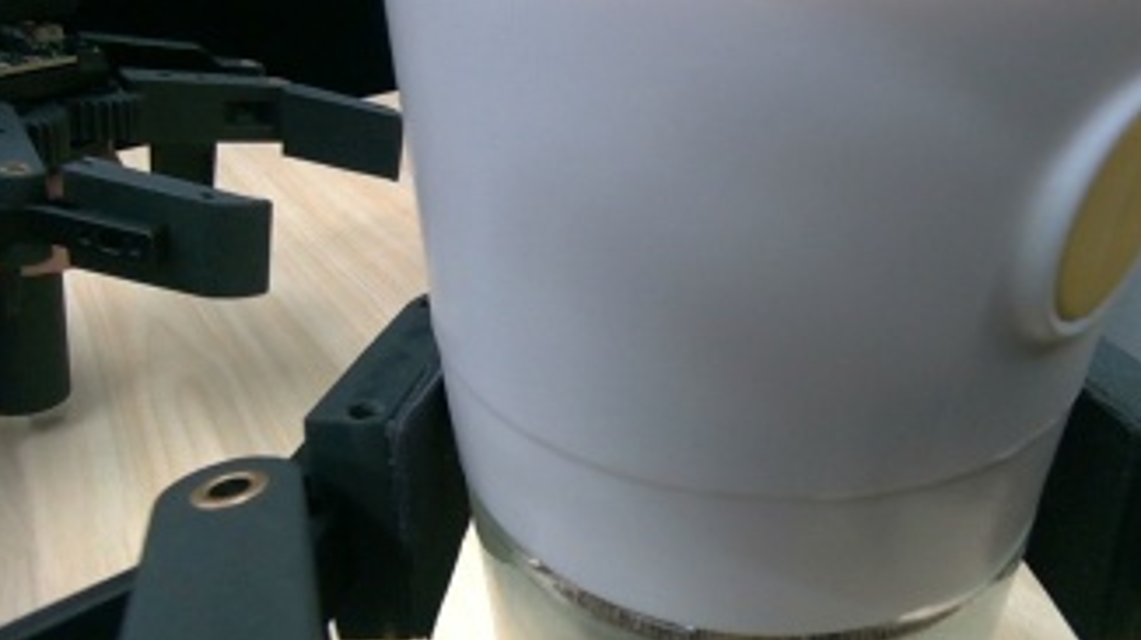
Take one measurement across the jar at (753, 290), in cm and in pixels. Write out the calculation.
Real size ≈ 5.2 cm
Endpoints: (432, 290), (1114, 290)
Size in pixels = 1114 - 432 = 682 px
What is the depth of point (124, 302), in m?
0.299
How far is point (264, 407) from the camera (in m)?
0.244
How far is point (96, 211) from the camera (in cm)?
15.4
